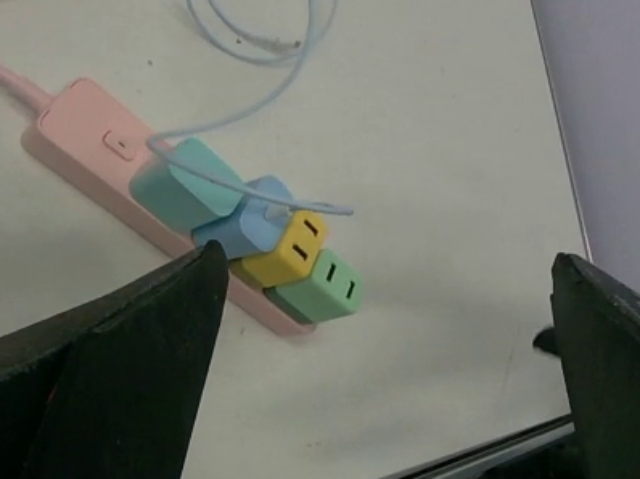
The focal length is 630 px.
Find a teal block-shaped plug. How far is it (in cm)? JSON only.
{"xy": [184, 200], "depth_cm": 32.6}
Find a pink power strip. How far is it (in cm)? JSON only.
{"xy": [87, 137], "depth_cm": 32.4}
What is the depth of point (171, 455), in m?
0.117
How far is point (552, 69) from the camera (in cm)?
96.3
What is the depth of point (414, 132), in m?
0.599
